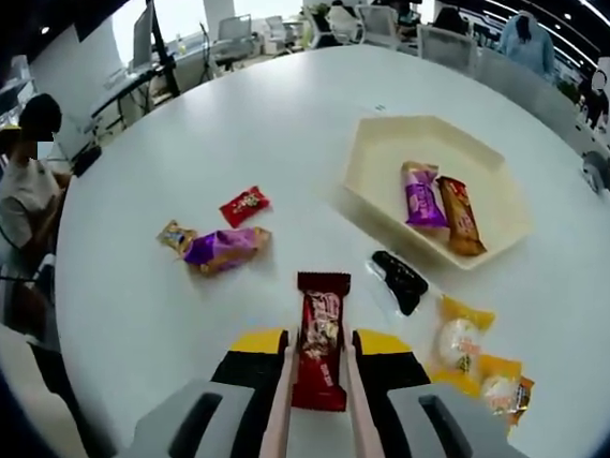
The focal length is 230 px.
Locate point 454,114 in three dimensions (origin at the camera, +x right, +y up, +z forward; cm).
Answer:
(27.0, 21.2, 31.1)

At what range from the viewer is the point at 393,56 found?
57.8 cm

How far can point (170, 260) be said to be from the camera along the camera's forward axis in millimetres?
184

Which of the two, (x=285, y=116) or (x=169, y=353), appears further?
(x=285, y=116)

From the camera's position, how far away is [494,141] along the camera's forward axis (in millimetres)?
264

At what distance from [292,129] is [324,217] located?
156 mm

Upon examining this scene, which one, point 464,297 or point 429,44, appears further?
point 429,44

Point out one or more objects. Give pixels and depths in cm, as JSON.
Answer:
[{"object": "small red candy", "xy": [246, 205], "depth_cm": 20.1}, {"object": "white table", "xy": [297, 100], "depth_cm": 34.4}, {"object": "orange-brown bar", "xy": [460, 216], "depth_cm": 16.3}, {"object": "cream hexagonal tray", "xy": [373, 142], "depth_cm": 24.0}, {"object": "purple packet", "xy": [421, 197], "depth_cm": 17.5}, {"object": "black packet", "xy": [399, 280], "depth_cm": 15.4}]

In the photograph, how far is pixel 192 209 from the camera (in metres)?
0.217

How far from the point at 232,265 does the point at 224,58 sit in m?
2.650

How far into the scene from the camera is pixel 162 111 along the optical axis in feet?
1.393

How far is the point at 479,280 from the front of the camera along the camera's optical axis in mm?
147

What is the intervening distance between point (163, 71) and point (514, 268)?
102.3 centimetres

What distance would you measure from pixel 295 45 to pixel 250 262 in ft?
15.503

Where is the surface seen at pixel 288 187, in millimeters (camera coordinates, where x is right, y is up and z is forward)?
(-16, 41, 222)

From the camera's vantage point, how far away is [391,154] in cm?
23.3

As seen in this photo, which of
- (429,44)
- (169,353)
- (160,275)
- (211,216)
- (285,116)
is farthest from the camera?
(429,44)

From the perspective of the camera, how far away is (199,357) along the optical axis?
13.6 cm
